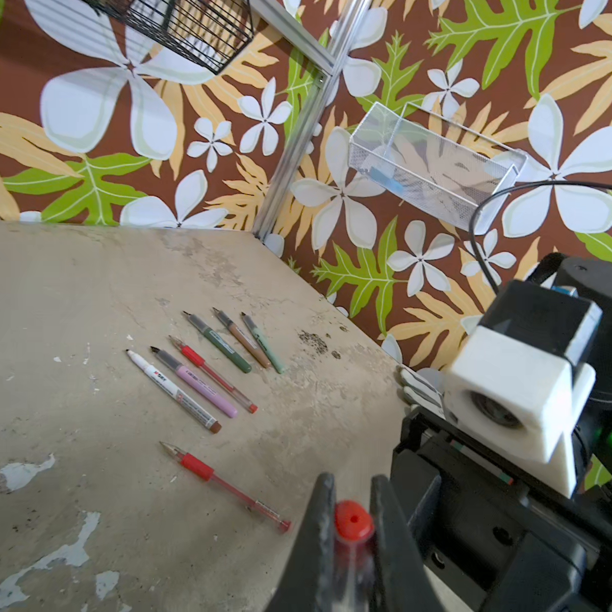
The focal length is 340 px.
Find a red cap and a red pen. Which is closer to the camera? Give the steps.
Red cap: pixel (355, 524), depth ≈ 7.6 cm
Red pen: pixel (192, 355), depth ≈ 40.6 cm
Depths: 7.6 < 40.6
Answer: red cap
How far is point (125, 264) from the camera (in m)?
0.488
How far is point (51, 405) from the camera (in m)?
0.292
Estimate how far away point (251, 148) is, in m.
0.724
